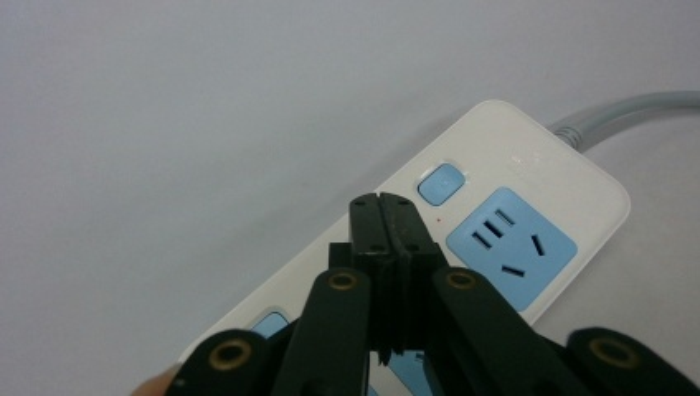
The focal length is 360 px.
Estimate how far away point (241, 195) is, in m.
0.17
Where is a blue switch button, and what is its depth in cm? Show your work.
Position in the image: (443, 182)
Edge pixels: (432, 174), (451, 194)
Apparent size = sqrt((451 - 432)^2 + (194 - 174)^2) = 28 px
Physical size: about 1.1 cm
Depth = focal length * physical size / apparent size = 360 * 1.1 / 28 = 14.1 cm
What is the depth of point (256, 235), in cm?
16.4
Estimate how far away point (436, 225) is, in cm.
13.2
